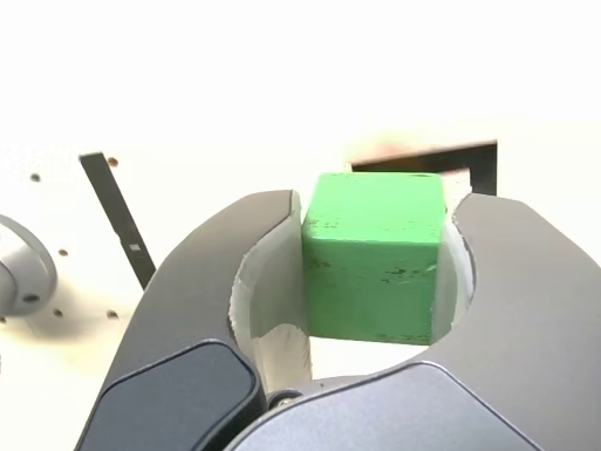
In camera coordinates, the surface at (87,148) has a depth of 33 cm.
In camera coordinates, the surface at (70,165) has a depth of 33 cm.
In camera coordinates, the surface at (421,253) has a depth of 11 cm.
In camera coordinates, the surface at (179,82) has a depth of 30 cm.
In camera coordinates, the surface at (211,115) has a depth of 31 cm.
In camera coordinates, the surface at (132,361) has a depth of 7 cm.
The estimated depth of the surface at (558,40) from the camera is 27 cm.
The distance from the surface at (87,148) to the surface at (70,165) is 2 cm.
